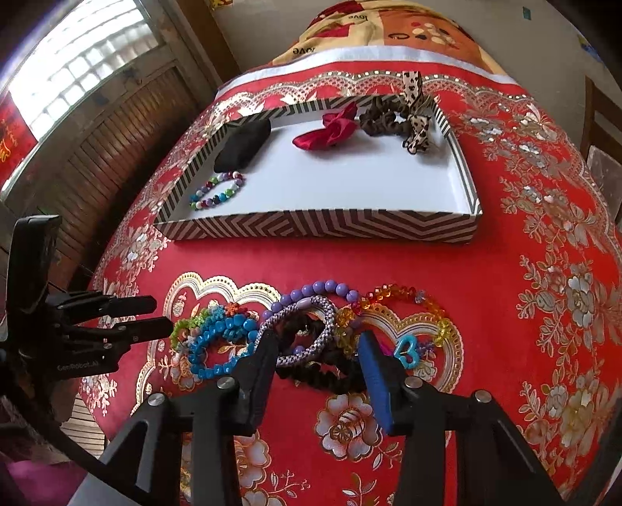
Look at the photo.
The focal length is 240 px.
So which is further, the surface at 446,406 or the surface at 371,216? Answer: surface at 371,216
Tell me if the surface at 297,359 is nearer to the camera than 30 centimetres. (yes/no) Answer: yes
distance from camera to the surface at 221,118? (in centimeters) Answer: 42
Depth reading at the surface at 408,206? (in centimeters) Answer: 20
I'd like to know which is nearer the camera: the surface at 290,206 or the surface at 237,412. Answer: surface at 237,412
